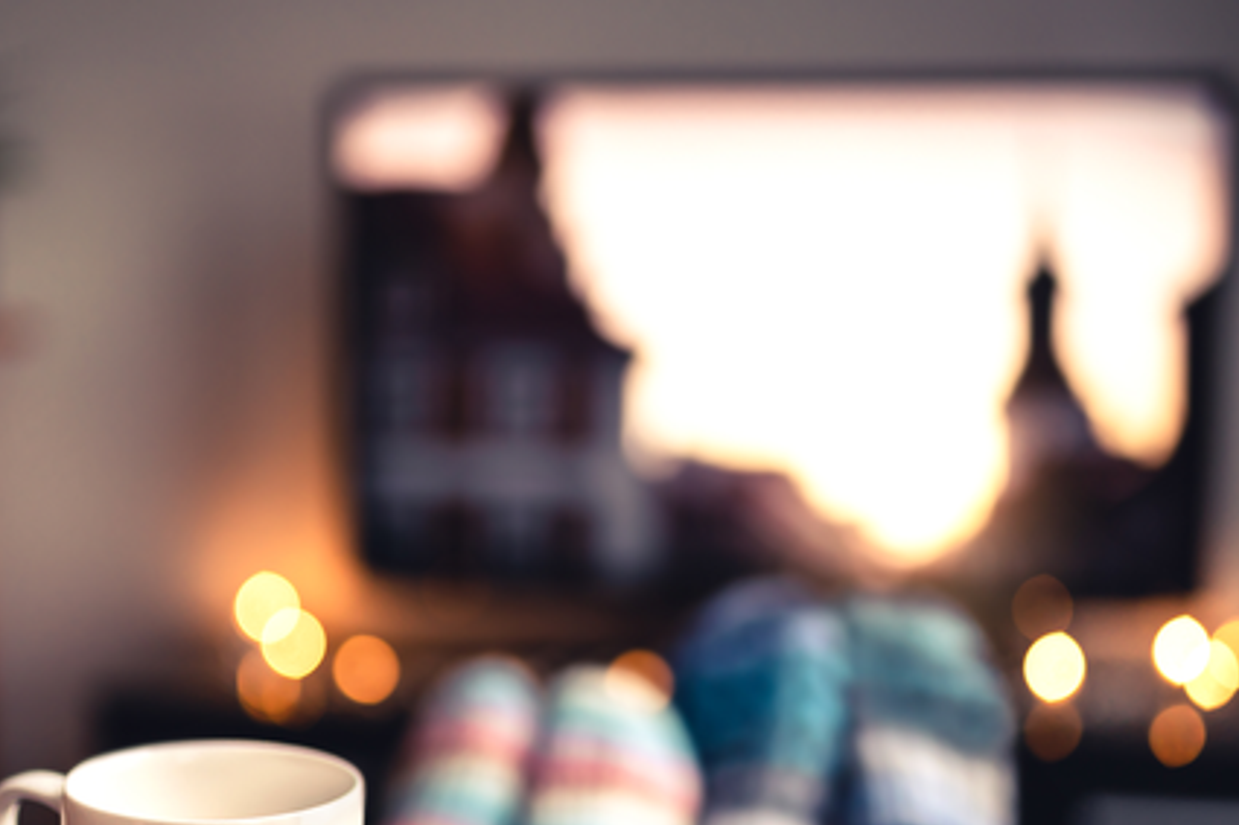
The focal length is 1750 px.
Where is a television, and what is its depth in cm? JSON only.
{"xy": [779, 327], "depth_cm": 161.4}
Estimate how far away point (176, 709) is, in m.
1.55
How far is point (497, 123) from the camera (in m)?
1.60
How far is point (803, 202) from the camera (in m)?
1.59
